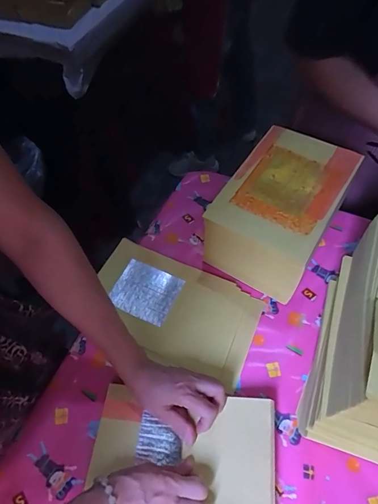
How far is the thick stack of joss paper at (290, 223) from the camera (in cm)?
62.1
